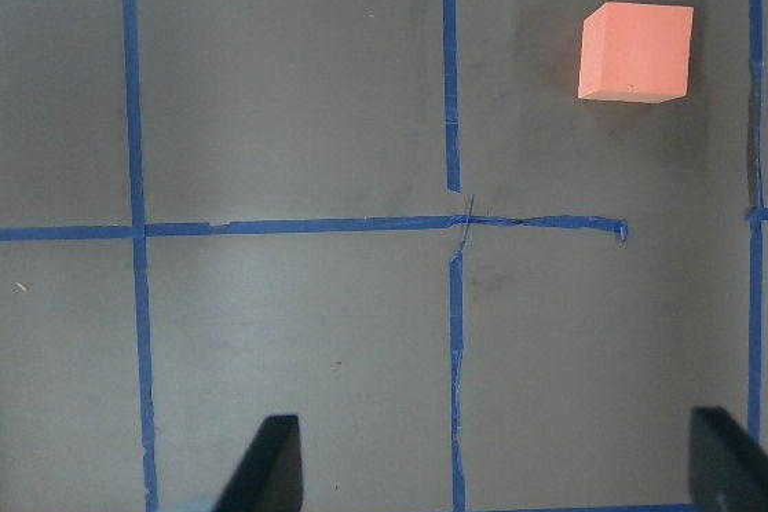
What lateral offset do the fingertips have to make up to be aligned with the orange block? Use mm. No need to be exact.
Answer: right: 115 mm
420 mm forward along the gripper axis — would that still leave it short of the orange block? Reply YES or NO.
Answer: NO
